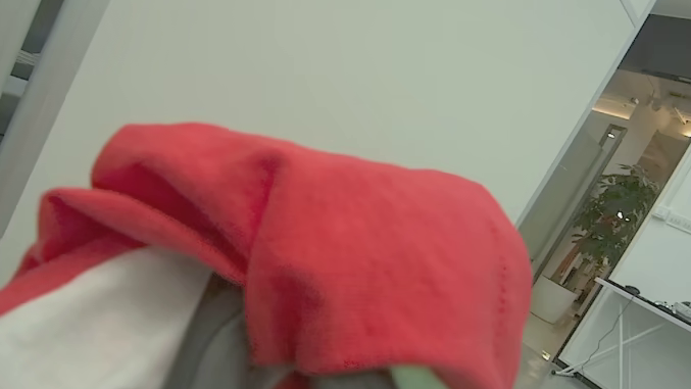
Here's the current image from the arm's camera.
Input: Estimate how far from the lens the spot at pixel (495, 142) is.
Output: 1019 mm
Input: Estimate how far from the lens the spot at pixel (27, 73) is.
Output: 446 mm
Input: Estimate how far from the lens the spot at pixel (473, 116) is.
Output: 935 mm
